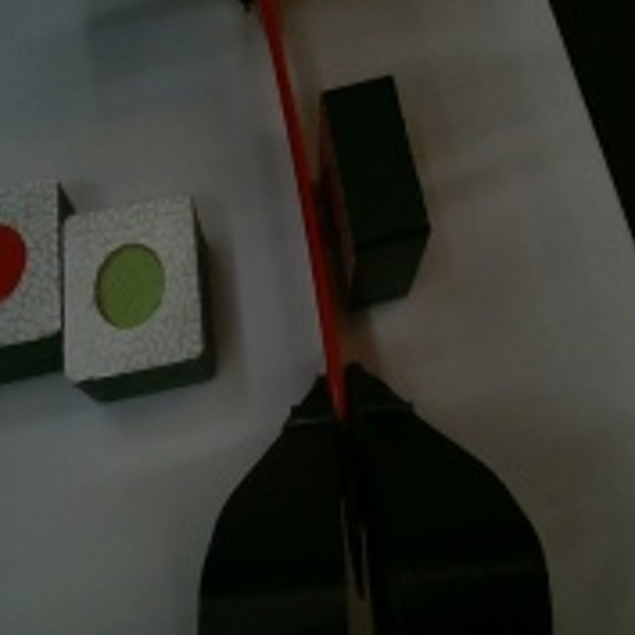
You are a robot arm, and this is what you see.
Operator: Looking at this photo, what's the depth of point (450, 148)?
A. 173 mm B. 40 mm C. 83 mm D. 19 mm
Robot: A
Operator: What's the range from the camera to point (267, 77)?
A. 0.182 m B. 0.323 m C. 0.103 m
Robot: A
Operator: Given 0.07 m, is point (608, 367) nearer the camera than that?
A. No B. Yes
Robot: A
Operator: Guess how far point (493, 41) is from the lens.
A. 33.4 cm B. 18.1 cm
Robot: B
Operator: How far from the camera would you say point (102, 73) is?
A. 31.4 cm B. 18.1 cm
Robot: B
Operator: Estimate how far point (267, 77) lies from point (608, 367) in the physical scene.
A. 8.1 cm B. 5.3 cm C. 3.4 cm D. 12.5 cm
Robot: D
